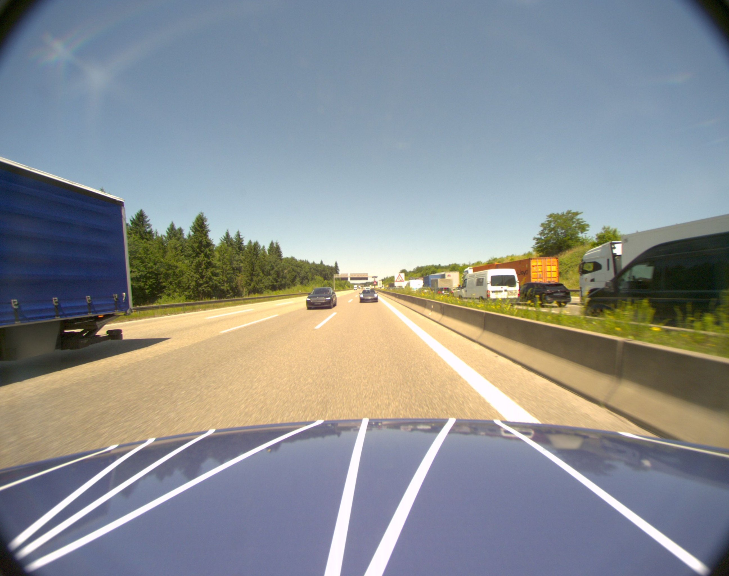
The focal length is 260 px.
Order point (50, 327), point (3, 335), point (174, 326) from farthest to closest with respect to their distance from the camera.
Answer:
point (174, 326), point (50, 327), point (3, 335)

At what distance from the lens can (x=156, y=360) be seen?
6.41m

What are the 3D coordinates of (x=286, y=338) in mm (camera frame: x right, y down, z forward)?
(-2709, 1614, 8750)

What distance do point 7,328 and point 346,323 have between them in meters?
9.14

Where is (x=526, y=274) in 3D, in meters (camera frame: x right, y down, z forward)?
(14.36, -1.47, 22.86)

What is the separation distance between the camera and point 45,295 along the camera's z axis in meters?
5.01

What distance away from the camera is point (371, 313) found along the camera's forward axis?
15386mm

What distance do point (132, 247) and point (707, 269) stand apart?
13.2 metres

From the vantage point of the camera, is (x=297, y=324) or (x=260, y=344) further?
(x=297, y=324)

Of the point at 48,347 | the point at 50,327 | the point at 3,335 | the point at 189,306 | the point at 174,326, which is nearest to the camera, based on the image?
the point at 3,335

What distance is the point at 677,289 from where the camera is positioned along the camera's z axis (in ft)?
18.3

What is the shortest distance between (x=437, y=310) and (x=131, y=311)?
1008 centimetres

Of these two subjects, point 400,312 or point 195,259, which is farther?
point 195,259

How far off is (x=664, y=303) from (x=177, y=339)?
46.1ft

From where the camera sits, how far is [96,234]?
6.01 m

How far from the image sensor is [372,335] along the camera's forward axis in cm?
880

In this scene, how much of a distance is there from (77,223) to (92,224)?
290 millimetres

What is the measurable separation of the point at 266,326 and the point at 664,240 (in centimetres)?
1901

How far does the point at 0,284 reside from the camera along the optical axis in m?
4.40

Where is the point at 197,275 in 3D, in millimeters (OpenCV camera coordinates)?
(-47158, -4309, 71870)

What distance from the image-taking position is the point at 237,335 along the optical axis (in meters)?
9.62

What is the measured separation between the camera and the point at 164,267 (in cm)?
6507

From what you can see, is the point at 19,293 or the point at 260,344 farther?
the point at 260,344
